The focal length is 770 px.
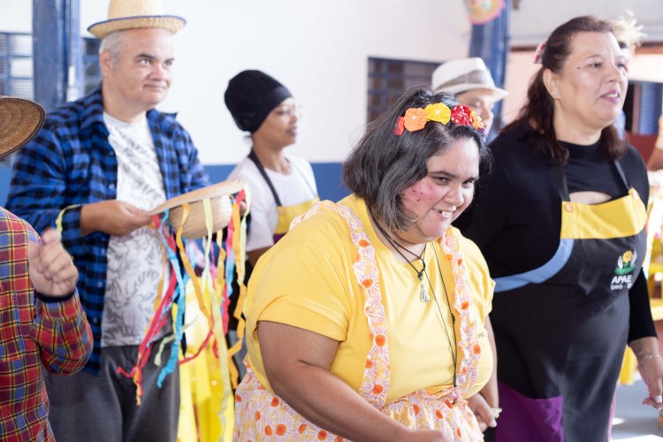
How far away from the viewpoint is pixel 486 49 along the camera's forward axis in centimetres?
754

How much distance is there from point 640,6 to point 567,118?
7240 millimetres

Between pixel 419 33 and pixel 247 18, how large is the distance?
8.84ft

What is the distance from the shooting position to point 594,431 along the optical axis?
234 cm

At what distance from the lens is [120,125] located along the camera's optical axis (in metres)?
2.68

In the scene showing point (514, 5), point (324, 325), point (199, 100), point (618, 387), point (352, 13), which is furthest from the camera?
point (514, 5)

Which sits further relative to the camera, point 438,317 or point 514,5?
point 514,5

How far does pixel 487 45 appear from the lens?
7.54 metres

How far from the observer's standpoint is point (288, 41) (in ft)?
24.6

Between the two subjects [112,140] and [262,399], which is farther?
[112,140]

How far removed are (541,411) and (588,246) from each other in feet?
1.65

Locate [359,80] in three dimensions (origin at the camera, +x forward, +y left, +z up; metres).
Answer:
(8.35, -0.30, 1.54)

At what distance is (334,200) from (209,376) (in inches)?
183

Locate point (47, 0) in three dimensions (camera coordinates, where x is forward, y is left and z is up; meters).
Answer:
(4.14, 1.53, 1.19)

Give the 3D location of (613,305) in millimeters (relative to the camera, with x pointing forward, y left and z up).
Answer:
(2316, -854, -255)

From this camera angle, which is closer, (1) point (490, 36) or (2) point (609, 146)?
(2) point (609, 146)

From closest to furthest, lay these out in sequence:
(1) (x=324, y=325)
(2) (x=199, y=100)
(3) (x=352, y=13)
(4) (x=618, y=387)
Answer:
(1) (x=324, y=325) → (4) (x=618, y=387) → (2) (x=199, y=100) → (3) (x=352, y=13)

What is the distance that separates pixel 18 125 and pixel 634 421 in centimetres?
384

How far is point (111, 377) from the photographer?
101 inches

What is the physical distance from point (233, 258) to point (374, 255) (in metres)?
1.23

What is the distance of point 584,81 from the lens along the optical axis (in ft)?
7.52

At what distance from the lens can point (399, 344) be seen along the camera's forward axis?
65.1 inches

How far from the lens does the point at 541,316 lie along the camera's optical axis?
7.38 ft
